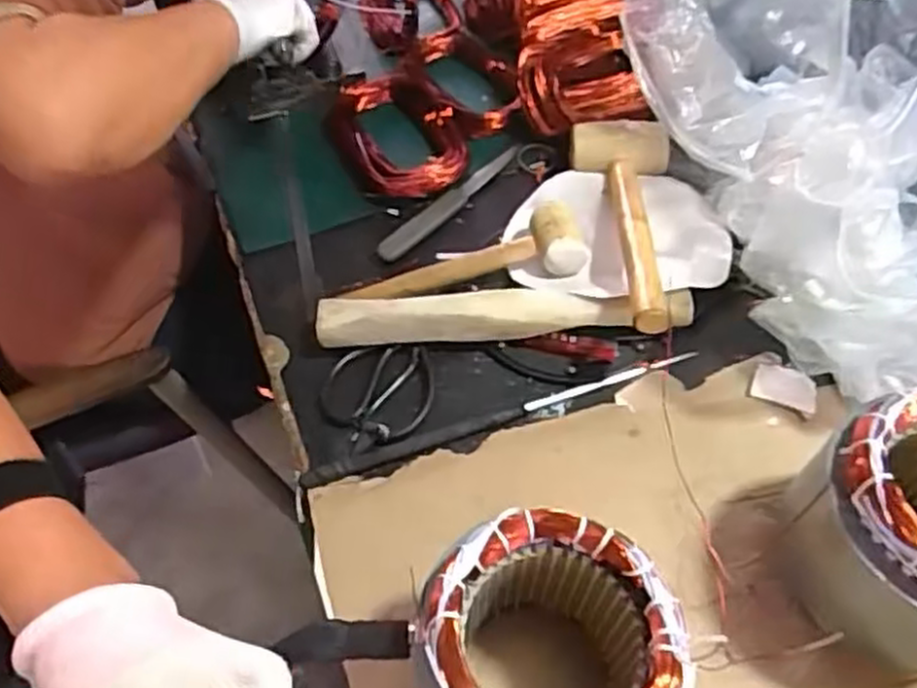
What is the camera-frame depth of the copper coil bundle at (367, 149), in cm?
87.7
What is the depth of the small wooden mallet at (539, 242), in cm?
74.2
